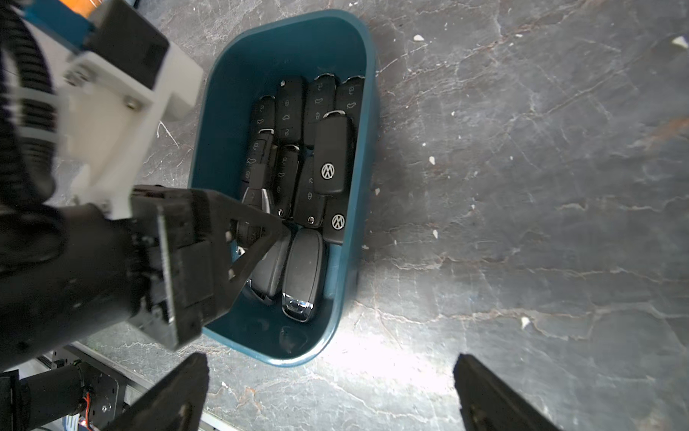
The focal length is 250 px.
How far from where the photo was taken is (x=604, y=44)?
0.181m

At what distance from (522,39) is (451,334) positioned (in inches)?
8.47

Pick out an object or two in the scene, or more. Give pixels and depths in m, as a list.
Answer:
- whole box [284, 44]: 0.225 m
- smooth chrome-tipped fob [303, 275]: 0.230 m

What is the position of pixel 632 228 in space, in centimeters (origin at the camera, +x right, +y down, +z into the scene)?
(17.9, 0.8, 16.6)

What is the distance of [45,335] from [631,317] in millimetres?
297

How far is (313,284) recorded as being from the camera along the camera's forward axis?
0.226 meters

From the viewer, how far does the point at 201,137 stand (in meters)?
0.233

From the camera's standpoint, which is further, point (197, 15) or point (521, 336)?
point (197, 15)

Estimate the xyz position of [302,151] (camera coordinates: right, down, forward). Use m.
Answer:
(-0.042, -0.060, 0.253)

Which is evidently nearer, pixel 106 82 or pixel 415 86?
pixel 106 82

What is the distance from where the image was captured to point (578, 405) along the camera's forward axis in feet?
0.540

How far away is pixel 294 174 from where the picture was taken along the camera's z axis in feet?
0.795

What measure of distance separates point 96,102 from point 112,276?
2.95 inches

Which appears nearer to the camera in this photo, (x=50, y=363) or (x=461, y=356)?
(x=461, y=356)

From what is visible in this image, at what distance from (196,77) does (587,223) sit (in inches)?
10.09

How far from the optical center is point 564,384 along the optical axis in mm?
168

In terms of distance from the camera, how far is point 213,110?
0.786 ft

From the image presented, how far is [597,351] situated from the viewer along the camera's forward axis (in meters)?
0.165
